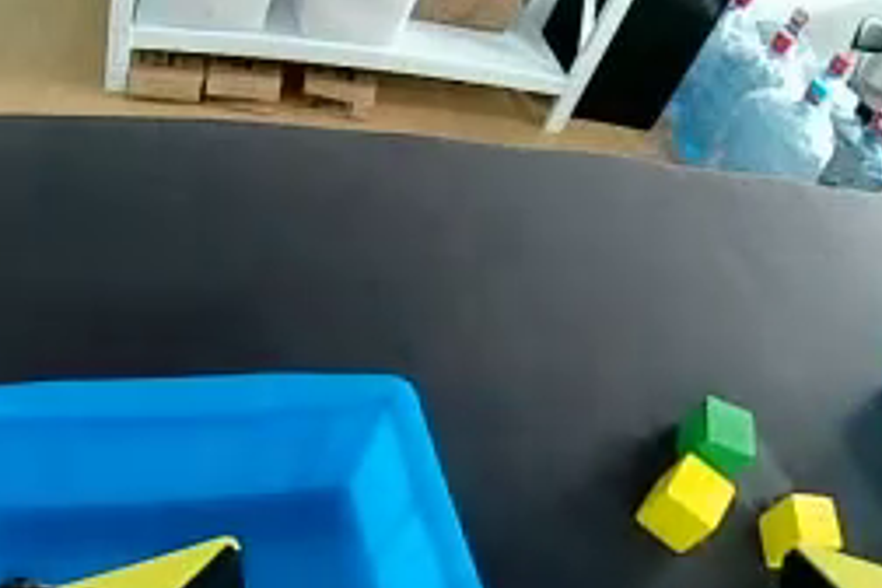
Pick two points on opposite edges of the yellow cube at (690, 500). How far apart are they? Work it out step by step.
Physical size: about 4.0 cm
Edge pixels: (661, 537), (714, 471)
Apparent size = sqrt((714 - 661)^2 + (537 - 471)^2) = 85 px
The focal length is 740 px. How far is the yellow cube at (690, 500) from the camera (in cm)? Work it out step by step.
Distance from the camera = focal length * physical size / apparent size = 740 * 4.0 / 85 = 34.8 cm
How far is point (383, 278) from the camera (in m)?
0.376
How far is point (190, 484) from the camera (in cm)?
25.1
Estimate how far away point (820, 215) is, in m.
0.632
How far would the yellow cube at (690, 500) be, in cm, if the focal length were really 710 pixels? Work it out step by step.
Distance from the camera = focal length * physical size / apparent size = 710 * 4.0 / 85 = 33.4 cm
